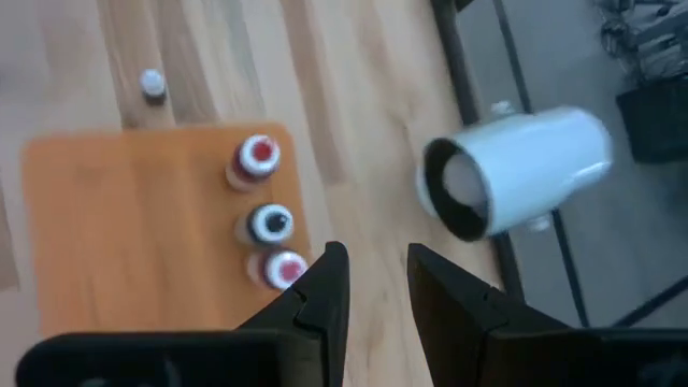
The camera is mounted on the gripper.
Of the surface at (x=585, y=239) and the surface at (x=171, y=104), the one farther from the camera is the surface at (x=585, y=239).
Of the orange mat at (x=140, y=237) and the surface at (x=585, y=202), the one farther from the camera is the surface at (x=585, y=202).
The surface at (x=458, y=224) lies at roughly 37 cm from the camera.
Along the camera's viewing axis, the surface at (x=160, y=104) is 33 cm out.
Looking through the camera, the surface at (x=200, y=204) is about 33 cm away.
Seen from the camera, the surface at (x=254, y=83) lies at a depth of 37 cm.
